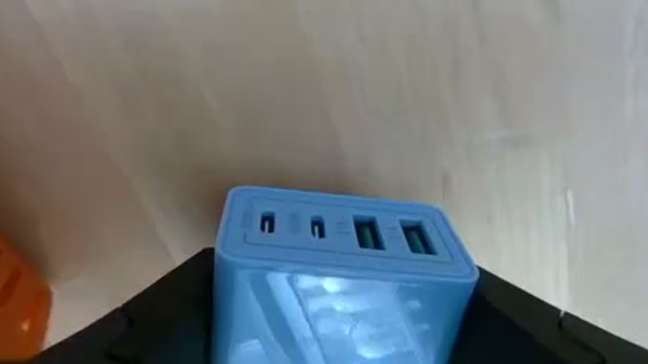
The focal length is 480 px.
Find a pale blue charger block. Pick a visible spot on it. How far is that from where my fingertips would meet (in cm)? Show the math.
Where the fingertips would meet: at (322, 270), depth ≈ 11.0 cm
Pale blue charger block: at (341, 292), depth ≈ 8.0 cm
Ahead = object depth - fingertip depth = 8.0 - 11.0 = -3.0 cm
Right of the fingertips ≈ 0.0 cm
Down from the fingertips ≈ -0.2 cm
Total distance = √(ahead² + right² + down²) = √((-3.0)² + 0.0² + (-0.2)²) = 3.0 cm
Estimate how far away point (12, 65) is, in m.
0.10
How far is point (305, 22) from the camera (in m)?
0.09
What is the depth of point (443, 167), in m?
0.11
